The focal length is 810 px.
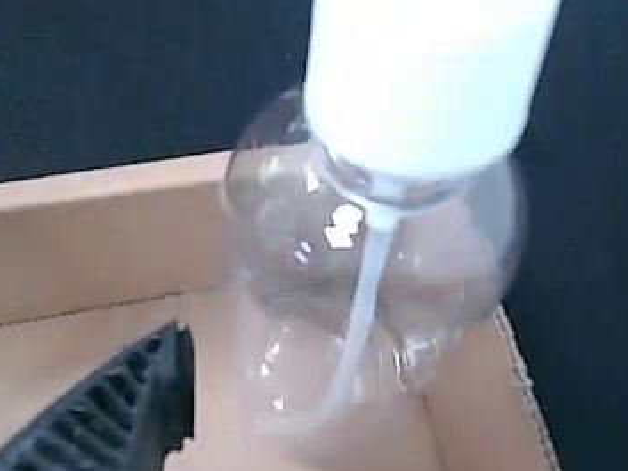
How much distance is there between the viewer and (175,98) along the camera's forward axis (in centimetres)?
23.7

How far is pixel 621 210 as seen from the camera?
0.22 m

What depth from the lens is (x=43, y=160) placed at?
0.22 m

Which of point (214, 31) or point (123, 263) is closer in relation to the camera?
point (123, 263)

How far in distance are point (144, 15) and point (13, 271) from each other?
10.6 cm

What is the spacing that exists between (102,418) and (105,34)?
0.17 metres

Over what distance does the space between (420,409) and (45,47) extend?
0.15 m

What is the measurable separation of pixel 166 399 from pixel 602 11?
19.1 centimetres

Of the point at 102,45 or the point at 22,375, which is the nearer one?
the point at 22,375

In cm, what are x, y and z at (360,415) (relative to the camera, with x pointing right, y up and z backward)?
(1.1, -4.4, -19.7)

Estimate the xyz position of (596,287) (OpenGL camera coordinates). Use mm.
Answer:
(71, -13, -209)

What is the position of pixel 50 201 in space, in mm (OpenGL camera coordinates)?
(-53, 7, -161)

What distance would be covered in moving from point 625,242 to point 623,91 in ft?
0.15

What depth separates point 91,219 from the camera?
0.552ft

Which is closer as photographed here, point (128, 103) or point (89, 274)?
point (89, 274)

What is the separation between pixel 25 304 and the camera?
0.620 feet

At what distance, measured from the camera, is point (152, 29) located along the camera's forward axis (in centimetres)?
24.7

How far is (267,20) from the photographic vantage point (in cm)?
25.2

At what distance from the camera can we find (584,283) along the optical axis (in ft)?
0.69

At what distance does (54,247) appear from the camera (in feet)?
0.56
